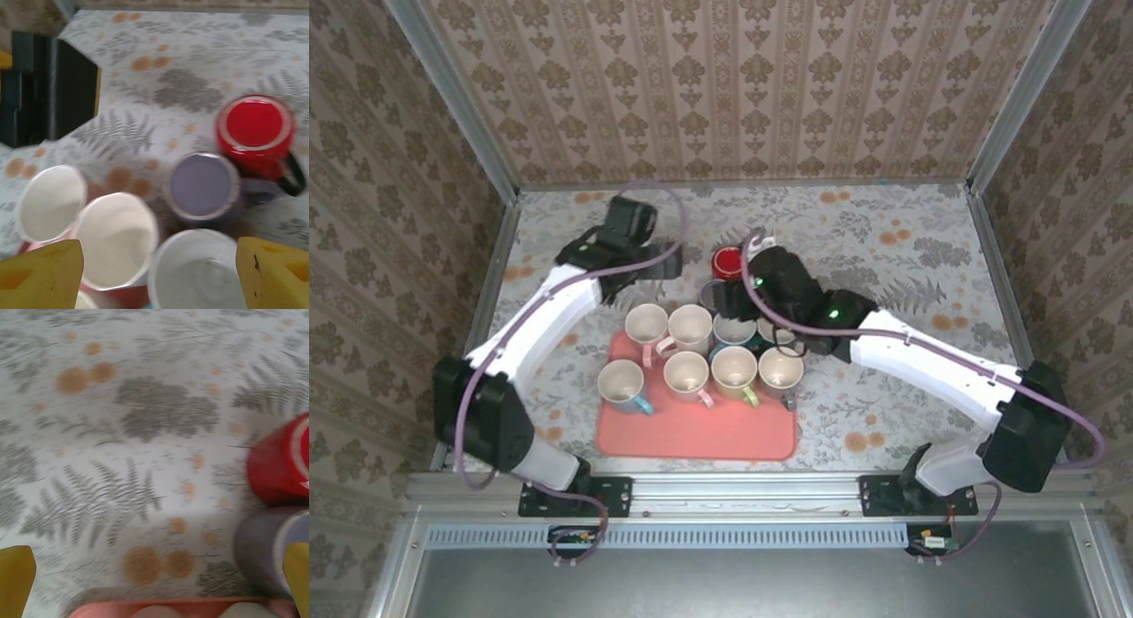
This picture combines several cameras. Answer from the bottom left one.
Query: How far away does the pink tray located at (x=184, y=608) sit from the point where this was shot?
A) 24.9 cm
B) 2.8 cm
C) 12.1 cm
D) 5.9 cm
Result: A) 24.9 cm
Query: what depth is the fern-patterned table located at (x=139, y=425) at
A) 15.3 cm
B) 30.6 cm
Result: B) 30.6 cm
Query: Compute the depth of the spot at (x=70, y=575) in camera coordinates.
A) 54.5 cm
B) 26.3 cm
Result: B) 26.3 cm
